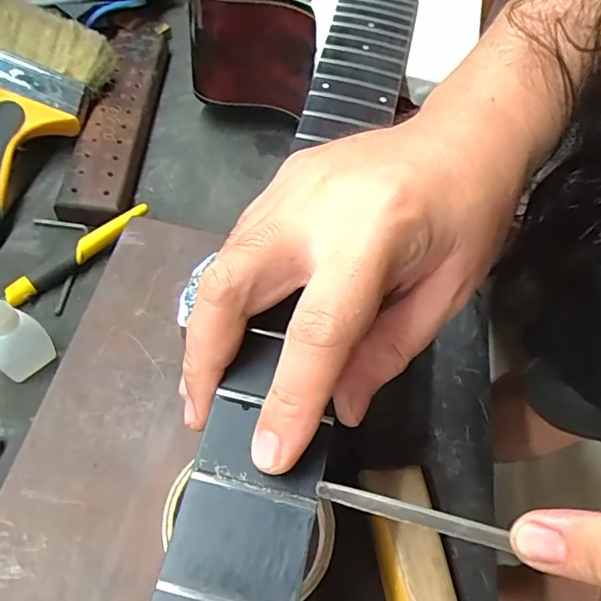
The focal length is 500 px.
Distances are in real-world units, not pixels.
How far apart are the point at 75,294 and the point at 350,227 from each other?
10.15 inches

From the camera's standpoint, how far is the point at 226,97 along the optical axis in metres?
0.452

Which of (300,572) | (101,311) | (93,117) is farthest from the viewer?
(93,117)

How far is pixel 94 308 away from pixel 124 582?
0.166 m

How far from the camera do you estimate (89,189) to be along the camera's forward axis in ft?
1.274

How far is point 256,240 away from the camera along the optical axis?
17.9cm

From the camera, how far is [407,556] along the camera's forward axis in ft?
0.847

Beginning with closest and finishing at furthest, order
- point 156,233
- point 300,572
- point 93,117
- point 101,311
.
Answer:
point 300,572 < point 101,311 < point 156,233 < point 93,117

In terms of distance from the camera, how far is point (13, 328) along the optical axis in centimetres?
27.9

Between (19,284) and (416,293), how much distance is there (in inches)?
11.10

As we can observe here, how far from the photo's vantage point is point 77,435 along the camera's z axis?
0.899 ft

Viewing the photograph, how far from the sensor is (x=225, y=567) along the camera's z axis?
15.2 centimetres

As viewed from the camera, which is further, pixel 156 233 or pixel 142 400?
pixel 156 233

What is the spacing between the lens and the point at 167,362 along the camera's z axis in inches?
12.14

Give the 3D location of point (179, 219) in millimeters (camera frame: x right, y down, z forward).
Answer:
(-100, -66, 415)

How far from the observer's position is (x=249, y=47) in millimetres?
411

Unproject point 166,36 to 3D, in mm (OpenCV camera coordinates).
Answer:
(-143, -279, 543)

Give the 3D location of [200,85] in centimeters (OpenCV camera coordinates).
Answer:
(-9.6, -20.2, 48.4)

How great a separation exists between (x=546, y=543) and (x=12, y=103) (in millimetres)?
449

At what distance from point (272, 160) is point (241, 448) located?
13.38 inches

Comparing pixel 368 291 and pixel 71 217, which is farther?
pixel 71 217

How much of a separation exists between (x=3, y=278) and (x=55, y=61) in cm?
19.4

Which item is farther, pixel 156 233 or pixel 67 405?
pixel 156 233
